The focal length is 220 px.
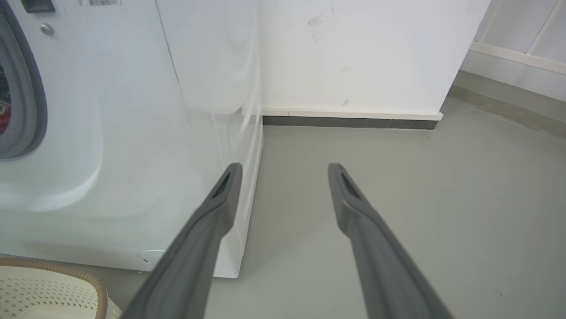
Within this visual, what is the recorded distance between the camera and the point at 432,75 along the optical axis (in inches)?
29.11

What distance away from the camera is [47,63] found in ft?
0.57

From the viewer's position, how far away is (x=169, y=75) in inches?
6.33

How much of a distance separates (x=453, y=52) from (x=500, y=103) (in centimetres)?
51.9

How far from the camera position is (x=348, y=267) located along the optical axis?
469 mm

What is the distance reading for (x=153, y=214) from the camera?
283mm

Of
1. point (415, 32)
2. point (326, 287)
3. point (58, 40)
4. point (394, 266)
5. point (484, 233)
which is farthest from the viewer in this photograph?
point (415, 32)

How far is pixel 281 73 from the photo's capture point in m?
0.77

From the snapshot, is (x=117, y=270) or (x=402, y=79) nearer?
(x=117, y=270)

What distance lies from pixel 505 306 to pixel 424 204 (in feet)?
0.86

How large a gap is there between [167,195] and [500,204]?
0.83 meters

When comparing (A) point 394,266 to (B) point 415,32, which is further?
(B) point 415,32

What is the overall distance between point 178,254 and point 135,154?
7.45 inches

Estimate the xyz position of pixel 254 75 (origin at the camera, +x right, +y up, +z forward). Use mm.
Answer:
(-71, 219, 582)

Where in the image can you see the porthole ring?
[37, 110]

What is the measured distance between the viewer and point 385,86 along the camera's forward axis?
30.19 inches

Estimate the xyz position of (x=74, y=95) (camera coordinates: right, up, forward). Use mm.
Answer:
(-191, 58, 194)

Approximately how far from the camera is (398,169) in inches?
27.64
